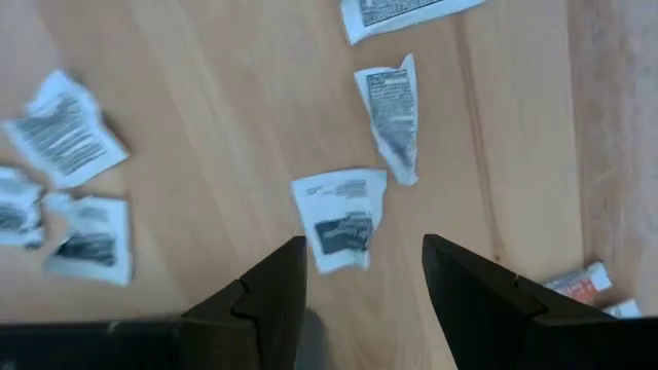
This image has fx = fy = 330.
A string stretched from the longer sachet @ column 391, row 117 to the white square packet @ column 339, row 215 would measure 58 millimetres.
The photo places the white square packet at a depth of 181 millimetres.
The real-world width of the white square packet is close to 44 millimetres.
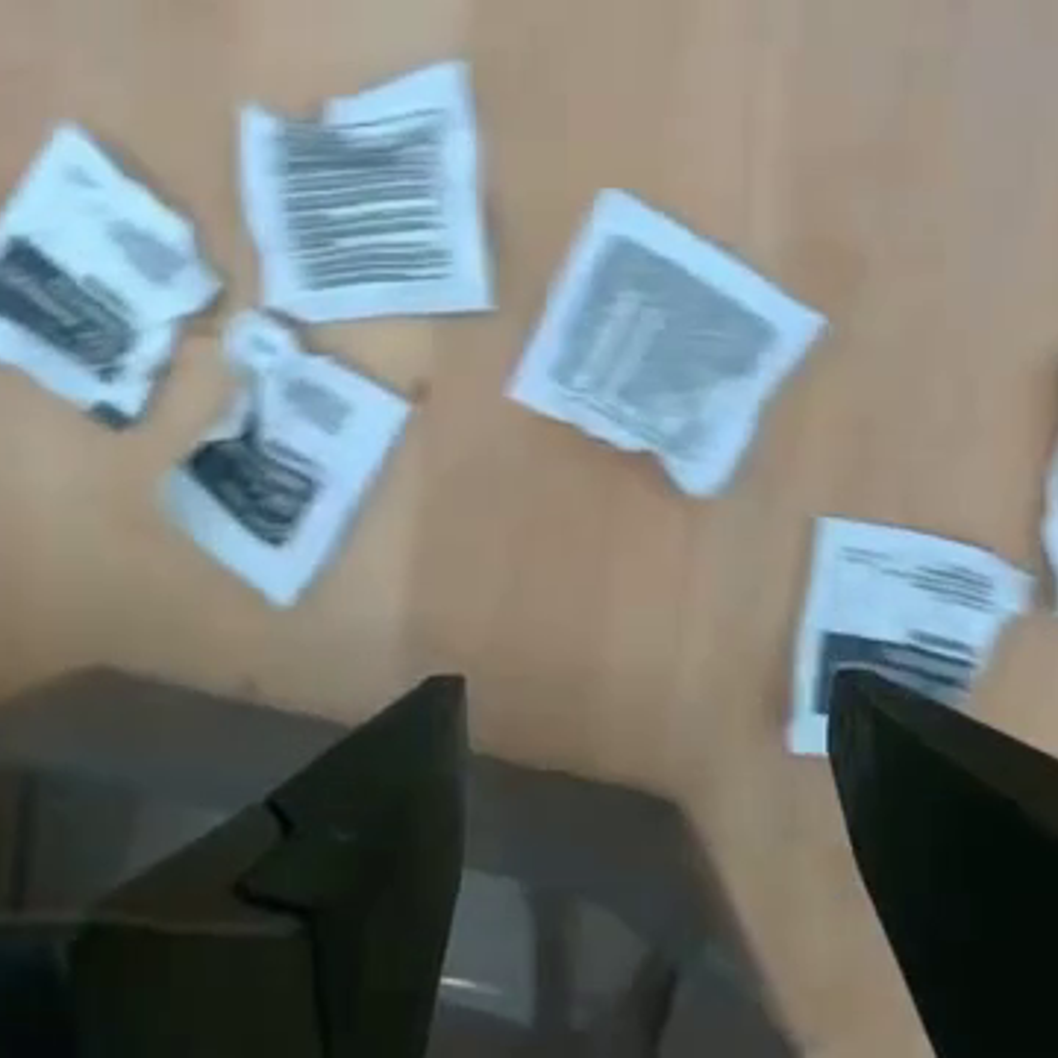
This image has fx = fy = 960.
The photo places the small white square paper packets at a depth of 206 millimetres.
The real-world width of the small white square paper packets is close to 52 millimetres.
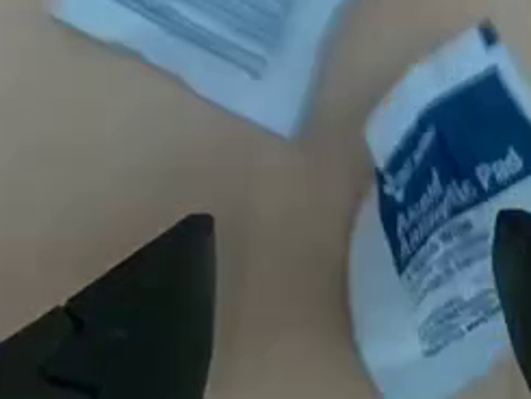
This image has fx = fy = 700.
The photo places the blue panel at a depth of 116 millimetres.
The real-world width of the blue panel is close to 16 millimetres.
